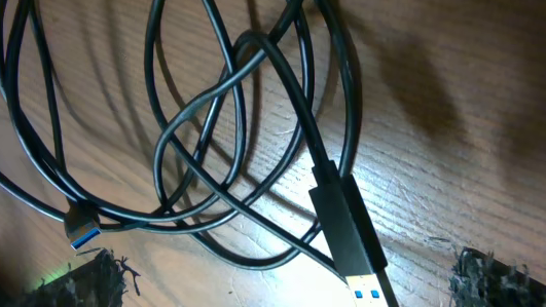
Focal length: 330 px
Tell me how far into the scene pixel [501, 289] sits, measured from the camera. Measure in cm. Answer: 7.4 centimeters from the camera.
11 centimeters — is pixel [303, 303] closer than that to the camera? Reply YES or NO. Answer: NO.
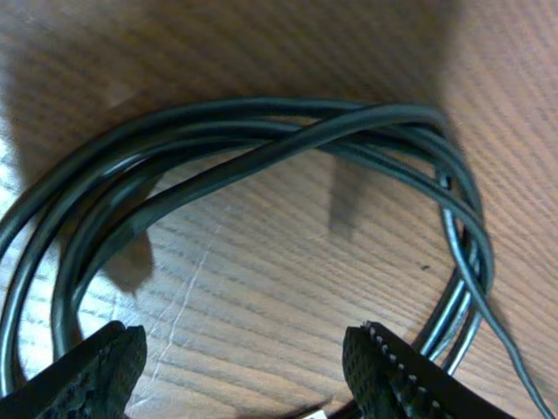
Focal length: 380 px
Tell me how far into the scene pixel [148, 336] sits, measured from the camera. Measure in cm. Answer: 11.2 centimeters from the camera.
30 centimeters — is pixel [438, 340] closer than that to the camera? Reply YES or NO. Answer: YES.
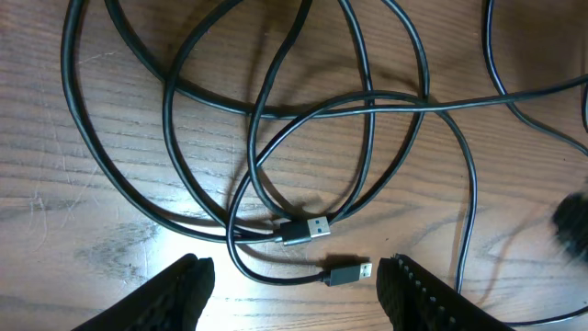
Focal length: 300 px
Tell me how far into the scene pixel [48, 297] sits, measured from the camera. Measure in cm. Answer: 16.2 centimeters from the camera.
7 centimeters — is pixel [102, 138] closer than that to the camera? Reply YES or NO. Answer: NO.
